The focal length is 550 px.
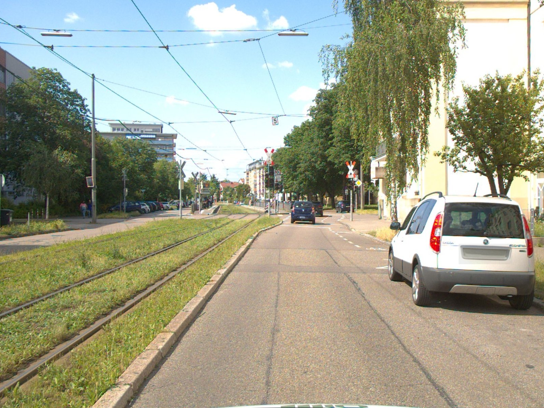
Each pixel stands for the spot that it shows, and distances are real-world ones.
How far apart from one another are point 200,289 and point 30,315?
2.56 m

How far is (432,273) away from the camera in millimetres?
7703

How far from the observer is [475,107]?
2436 cm

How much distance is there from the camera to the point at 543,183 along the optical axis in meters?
29.3

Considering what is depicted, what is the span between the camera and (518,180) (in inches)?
1196

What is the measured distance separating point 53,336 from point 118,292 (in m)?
3.14

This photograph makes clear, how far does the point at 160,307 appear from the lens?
7745 mm

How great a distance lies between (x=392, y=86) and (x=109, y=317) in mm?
14425

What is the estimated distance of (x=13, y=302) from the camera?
8.23 m

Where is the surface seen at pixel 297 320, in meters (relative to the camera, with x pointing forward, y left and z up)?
(7.09, -0.33, -1.43)

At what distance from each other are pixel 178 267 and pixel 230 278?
2.20m

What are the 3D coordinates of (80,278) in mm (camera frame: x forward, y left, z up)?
(10756, 3697, -1366)

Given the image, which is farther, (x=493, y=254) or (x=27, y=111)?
(x=27, y=111)

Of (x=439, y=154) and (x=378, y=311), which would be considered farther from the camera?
(x=439, y=154)

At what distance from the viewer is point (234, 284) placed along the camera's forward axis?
9.99 meters

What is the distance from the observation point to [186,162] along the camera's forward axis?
4293 cm

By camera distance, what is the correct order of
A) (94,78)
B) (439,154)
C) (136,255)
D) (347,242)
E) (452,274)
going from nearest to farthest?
(452,274) → (136,255) → (347,242) → (439,154) → (94,78)

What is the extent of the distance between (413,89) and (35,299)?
16813 millimetres

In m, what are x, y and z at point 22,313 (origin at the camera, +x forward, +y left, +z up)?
(7.39, 3.29, -1.38)

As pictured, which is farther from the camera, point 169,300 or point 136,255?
point 136,255

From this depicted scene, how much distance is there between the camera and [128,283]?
9.88m

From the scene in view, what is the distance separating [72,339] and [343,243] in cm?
1486

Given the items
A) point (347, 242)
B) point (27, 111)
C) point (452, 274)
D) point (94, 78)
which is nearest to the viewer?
point (452, 274)
